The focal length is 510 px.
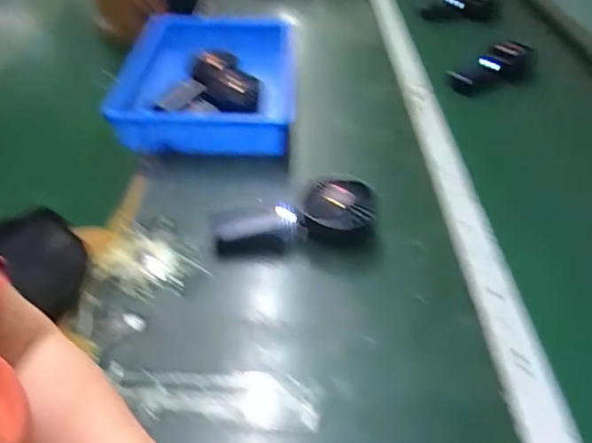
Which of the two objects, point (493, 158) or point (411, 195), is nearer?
point (411, 195)

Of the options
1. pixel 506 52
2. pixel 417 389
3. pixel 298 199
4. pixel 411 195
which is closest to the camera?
pixel 417 389

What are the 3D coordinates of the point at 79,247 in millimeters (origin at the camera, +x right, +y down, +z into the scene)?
(-339, 41, 801)

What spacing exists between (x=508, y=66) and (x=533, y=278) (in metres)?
0.55

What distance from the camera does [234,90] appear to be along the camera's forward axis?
79.2cm

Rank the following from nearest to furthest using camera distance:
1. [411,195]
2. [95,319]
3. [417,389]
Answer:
[417,389], [95,319], [411,195]

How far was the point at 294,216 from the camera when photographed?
0.57 meters

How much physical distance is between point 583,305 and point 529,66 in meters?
0.61

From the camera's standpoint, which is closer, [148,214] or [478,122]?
[148,214]

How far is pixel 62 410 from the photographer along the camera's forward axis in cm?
34.1

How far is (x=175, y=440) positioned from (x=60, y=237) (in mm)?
491

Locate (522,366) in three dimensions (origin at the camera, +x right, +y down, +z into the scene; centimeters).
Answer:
(20.6, 13.2, 46.5)

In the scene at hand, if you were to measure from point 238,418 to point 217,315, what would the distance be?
10.8cm

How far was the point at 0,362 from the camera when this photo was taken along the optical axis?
10.74 inches

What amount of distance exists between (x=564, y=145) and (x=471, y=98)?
20.0 cm

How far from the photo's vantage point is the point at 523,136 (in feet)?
3.35

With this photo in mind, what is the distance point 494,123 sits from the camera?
1.04 meters

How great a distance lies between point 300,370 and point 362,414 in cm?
6.5

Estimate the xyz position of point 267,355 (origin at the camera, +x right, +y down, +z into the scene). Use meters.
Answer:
(-0.026, 0.122, 0.467)

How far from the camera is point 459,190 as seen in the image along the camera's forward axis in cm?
67.4

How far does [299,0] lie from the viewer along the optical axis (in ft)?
4.20

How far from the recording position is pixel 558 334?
49.88 inches

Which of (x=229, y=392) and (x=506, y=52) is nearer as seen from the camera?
(x=229, y=392)
